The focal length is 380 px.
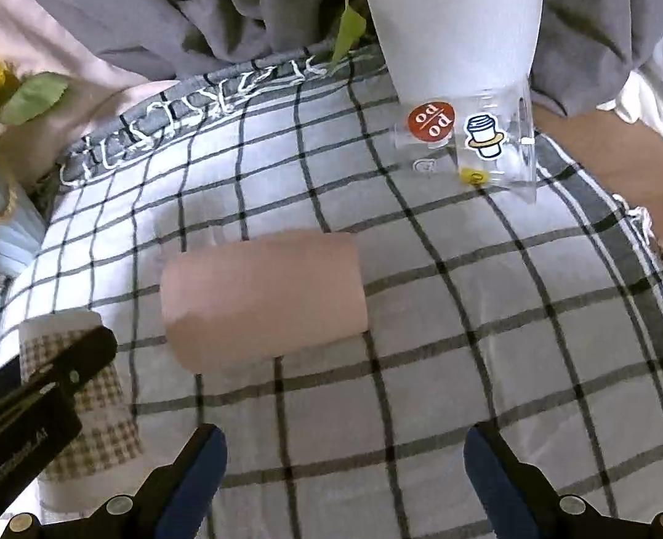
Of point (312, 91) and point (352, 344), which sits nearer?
point (352, 344)

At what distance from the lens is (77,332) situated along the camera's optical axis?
152 millimetres

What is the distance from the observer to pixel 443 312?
0.722 feet

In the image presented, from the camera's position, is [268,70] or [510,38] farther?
[268,70]

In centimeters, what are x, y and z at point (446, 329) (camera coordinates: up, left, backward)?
(-3.4, -6.7, -21.3)

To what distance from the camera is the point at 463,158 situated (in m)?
0.24

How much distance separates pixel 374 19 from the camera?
0.774ft

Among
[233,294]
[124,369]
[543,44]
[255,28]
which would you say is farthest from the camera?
[255,28]

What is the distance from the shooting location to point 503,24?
0.662 feet

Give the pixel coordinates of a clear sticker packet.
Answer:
(466, 143)

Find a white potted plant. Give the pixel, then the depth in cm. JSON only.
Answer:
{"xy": [454, 29], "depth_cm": 20.8}

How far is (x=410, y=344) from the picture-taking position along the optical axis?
0.21m

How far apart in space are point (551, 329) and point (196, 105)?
0.43 m

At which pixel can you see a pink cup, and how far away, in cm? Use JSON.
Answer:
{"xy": [263, 300], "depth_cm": 18.6}

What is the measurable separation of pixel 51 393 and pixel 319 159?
28.0 cm

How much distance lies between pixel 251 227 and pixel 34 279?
0.993ft

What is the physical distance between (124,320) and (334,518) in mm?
224

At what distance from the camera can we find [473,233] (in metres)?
0.25

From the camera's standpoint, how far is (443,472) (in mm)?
169

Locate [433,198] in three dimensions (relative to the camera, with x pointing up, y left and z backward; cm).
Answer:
(5.4, -7.5, -27.2)
